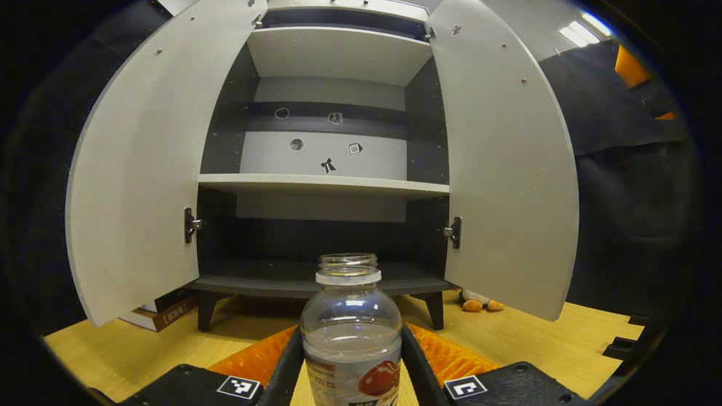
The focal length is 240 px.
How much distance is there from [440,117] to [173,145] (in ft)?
1.624

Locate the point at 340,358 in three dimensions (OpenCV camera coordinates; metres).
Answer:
(-0.010, 0.090, 0.094)

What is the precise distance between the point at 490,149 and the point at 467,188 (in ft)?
0.294

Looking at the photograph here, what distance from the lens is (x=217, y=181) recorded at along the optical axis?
316 mm

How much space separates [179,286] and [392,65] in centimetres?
75.6

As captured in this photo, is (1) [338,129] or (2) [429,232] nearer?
(2) [429,232]

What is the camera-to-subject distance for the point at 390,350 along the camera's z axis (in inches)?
3.96

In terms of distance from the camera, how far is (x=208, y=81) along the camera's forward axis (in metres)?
0.278

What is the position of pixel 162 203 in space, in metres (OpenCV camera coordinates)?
(-0.248, -0.007, 0.216)

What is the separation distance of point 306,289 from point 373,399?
26.9 cm

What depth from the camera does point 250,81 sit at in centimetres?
51.9

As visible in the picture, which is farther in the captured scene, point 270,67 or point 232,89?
point 270,67

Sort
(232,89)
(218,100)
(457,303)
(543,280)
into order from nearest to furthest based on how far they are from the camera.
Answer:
(543,280), (218,100), (232,89), (457,303)

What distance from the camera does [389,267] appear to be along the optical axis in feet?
1.693

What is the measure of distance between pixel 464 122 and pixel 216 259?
0.558 meters

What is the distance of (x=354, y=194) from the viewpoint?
50.9 cm

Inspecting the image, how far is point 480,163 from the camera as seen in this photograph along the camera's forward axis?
0.331m

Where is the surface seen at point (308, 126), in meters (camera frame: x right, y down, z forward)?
(-0.148, -0.250, 0.622)

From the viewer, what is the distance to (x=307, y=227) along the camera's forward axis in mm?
584

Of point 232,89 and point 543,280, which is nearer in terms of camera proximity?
point 543,280

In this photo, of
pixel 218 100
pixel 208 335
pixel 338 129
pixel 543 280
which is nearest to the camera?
pixel 543 280

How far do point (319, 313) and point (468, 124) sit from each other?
392 millimetres

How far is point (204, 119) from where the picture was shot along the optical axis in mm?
303
